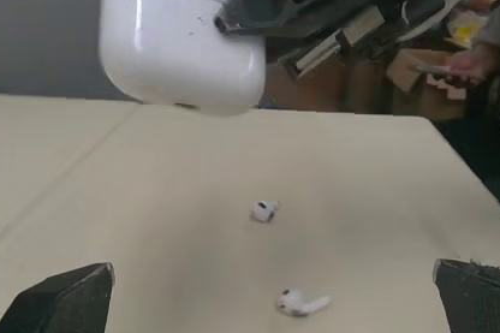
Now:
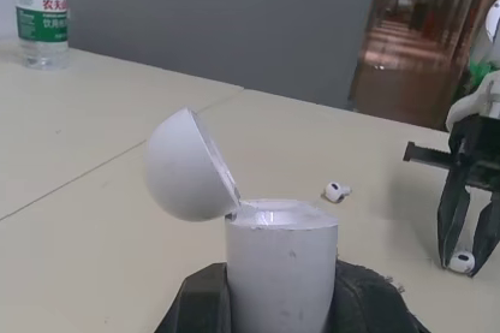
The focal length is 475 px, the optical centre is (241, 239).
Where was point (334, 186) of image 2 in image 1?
[261, 205]
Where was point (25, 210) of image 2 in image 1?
out of view
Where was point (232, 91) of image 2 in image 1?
[128, 111]
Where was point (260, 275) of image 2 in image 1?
moved
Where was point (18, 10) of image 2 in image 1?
out of view
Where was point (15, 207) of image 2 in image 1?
out of view
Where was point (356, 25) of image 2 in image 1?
hidden
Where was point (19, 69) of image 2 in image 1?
out of view
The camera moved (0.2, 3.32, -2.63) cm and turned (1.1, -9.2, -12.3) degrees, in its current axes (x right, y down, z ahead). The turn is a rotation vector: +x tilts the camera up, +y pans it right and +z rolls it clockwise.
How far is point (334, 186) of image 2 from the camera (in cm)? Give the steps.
In image 1: (261, 205)
Lens distortion: small
Without the rotation = (261, 205) rotated by (-1.1, 9.2, 12.3) degrees = (344, 227)
Parallax in y = 227 - 186 = 41 px
Pixels from centre = 227 - 239 = -12 px
Depth = (focal length × move down - pixels from centre × move ahead) / parallax = (475 × 3.32 - (-12) × (-2.63)) / 41 = (1577 - 31.56) / 41 = 1545.44 / 41 = 37.7 cm
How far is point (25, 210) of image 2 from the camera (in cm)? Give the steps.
In image 1: out of view, so can't triangulate
Estimated depth ≈ 31.6 cm
